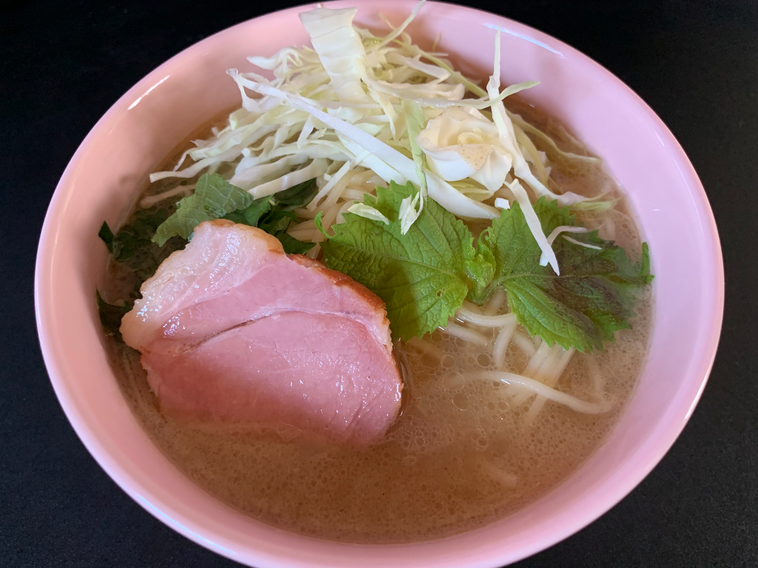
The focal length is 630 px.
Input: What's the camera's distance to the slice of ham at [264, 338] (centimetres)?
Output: 18.6
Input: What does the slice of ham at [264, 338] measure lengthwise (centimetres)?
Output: 8.0
